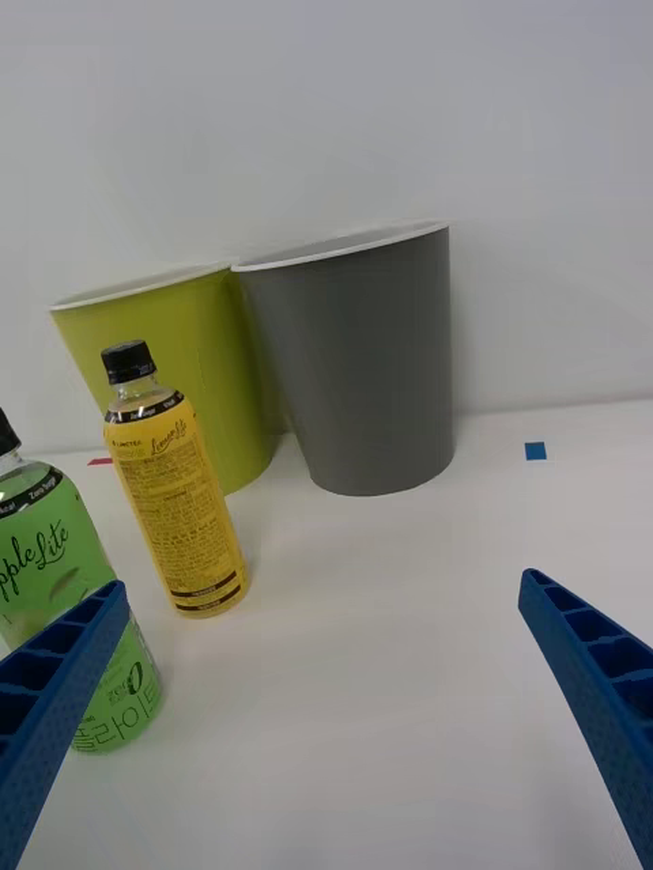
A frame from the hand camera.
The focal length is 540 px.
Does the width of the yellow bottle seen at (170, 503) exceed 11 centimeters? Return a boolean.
False
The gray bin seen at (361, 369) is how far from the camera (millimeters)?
455 millimeters.
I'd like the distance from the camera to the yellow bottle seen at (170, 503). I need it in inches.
14.2 inches.
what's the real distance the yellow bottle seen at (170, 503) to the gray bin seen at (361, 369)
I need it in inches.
7.6 inches.
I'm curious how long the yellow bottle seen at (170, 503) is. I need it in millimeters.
206 millimeters.
